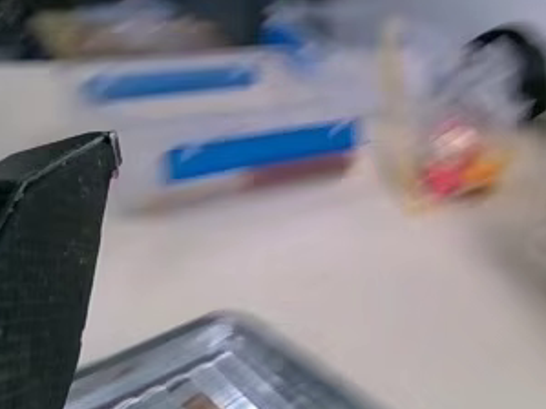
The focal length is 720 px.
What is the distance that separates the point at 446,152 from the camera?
56.5 cm

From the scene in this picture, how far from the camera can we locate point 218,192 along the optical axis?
1.758ft

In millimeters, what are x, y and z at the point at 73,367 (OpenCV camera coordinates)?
(-23, 19, 90)

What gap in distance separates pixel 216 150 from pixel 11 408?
0.375 meters

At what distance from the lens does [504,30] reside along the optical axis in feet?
2.135

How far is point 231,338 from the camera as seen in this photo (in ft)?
1.123

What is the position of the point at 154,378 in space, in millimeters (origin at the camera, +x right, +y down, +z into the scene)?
(-49, 72, 316)

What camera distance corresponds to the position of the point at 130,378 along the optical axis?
1.032 ft

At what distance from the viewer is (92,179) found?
0.311 ft

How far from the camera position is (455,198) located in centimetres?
54.7

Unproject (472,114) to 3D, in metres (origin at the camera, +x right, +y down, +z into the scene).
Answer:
(0.170, -0.077, 0.601)

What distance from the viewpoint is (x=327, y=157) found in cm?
49.9

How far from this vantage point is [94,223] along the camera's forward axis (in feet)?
0.316
